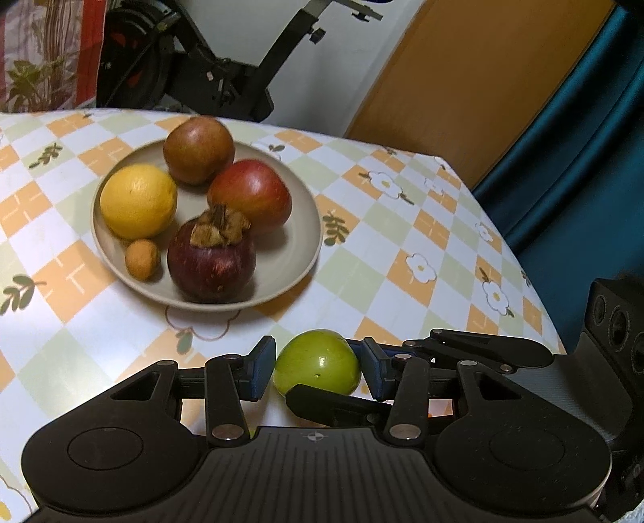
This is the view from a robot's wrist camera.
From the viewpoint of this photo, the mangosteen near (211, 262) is 165 millimeters away.
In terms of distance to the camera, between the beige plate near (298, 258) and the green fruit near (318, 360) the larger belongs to the beige plate.
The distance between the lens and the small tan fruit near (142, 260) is 172 millimeters.
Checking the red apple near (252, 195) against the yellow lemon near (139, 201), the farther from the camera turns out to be the red apple.
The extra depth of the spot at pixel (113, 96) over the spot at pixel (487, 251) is 376 millimeters.
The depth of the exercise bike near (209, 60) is 575 millimeters.
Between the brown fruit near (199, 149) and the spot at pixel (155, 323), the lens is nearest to the spot at pixel (155, 323).
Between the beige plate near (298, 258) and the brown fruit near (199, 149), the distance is 122 millimeters.
